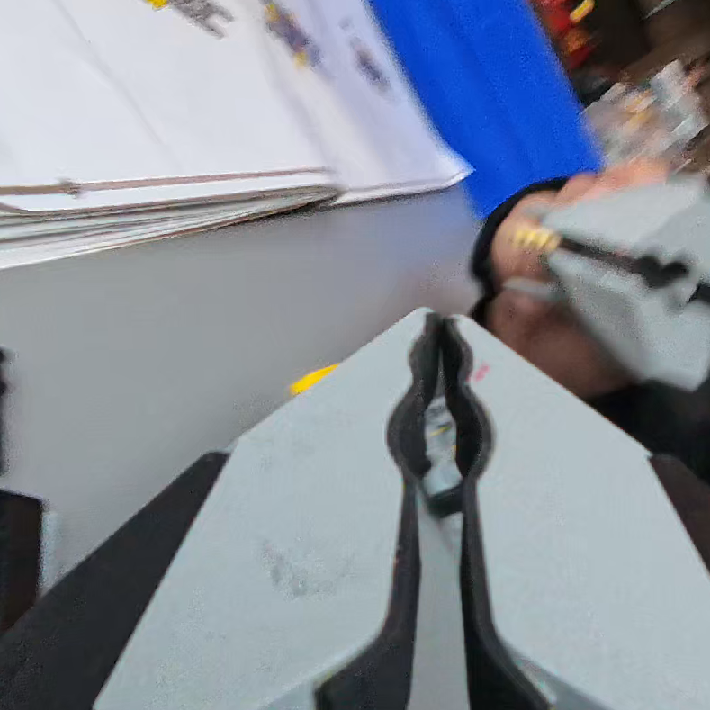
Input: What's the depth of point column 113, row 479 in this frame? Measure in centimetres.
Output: Its depth is about 16.2 cm.
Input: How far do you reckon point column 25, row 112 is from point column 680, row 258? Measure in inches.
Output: Looks like 7.0 in.
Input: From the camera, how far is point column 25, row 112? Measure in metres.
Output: Depth: 0.187 m.
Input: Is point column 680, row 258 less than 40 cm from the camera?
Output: Yes.
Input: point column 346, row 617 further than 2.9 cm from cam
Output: Yes.
